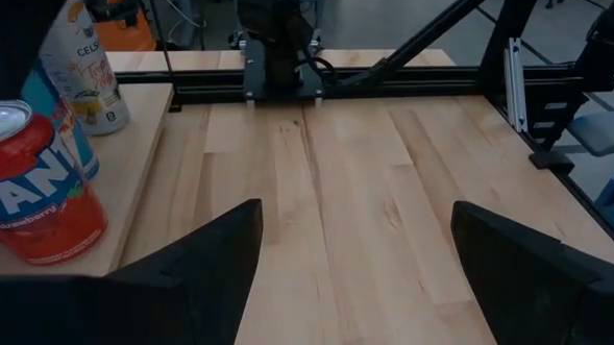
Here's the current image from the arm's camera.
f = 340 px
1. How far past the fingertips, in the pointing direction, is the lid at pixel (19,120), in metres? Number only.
0.112
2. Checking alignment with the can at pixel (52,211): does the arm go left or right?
left
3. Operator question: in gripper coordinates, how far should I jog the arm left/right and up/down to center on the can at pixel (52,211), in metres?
0.211 to the left / 0.059 down
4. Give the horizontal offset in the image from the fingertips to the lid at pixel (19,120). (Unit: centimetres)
21.3 to the left
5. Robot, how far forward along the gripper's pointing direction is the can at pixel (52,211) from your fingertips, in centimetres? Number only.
11.3
